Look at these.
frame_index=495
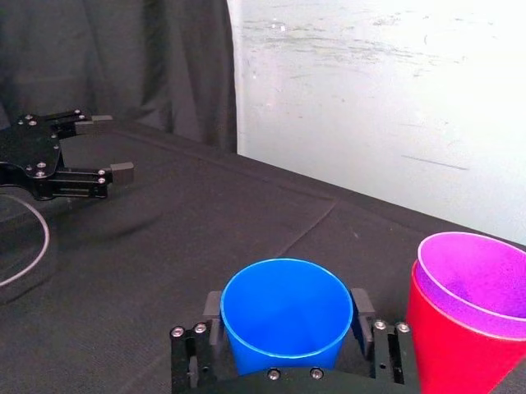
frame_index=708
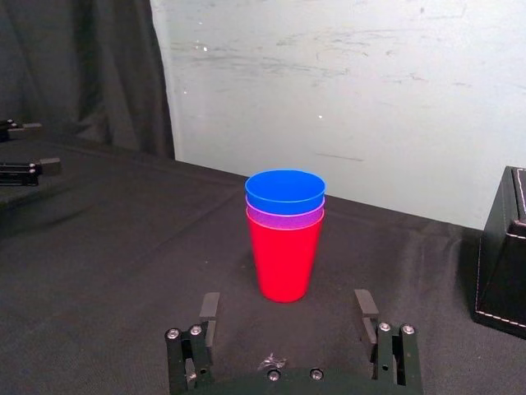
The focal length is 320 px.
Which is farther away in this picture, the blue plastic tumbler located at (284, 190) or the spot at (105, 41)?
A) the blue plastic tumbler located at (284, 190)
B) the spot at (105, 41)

B

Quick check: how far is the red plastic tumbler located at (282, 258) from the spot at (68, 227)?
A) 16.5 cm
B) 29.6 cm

B

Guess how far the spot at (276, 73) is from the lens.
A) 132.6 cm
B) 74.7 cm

B

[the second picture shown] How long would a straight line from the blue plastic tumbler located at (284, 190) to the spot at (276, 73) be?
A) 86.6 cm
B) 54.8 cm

B

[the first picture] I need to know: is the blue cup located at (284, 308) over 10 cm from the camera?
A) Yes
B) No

A

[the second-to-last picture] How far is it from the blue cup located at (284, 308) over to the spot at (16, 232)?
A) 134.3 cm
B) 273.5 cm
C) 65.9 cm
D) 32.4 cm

D

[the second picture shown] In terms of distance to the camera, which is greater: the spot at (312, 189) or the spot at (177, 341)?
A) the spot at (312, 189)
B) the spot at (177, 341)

A

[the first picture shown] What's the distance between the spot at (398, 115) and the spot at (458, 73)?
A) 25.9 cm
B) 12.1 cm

B

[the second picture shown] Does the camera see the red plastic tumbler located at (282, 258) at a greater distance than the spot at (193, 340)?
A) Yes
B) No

A

